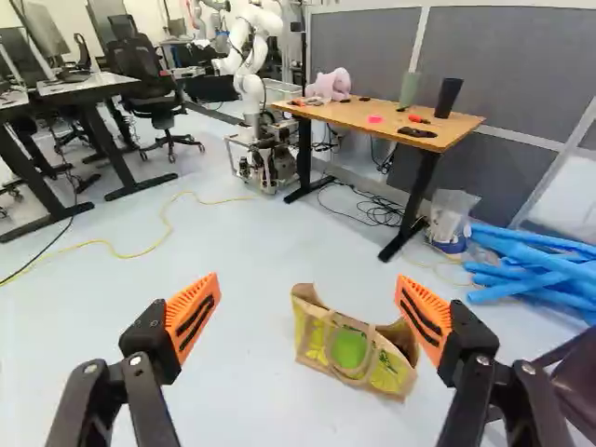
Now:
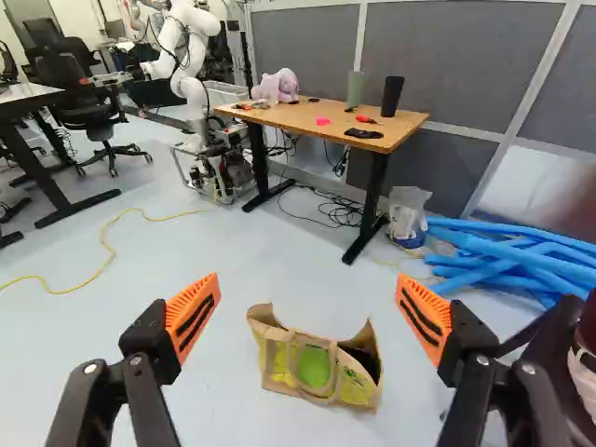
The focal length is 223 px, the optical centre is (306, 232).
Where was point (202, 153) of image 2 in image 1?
[254, 145]
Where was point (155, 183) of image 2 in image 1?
[206, 171]
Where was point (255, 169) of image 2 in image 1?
[299, 163]
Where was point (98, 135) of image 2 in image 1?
[161, 124]
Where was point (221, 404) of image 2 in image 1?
[258, 370]
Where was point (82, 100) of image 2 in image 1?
[152, 90]
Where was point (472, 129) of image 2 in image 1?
[530, 136]
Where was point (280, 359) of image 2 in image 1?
[317, 337]
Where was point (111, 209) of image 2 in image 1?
[169, 191]
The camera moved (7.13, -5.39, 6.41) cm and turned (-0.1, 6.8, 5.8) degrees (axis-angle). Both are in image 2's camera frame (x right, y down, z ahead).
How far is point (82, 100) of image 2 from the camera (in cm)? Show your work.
Match in image 1: (152, 90)
Lens distortion: too large to triangulate
Depth ~ 170.7 cm
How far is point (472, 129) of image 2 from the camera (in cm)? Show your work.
Match in image 1: (530, 136)
Lens distortion: too large to triangulate
Depth ~ 114.1 cm
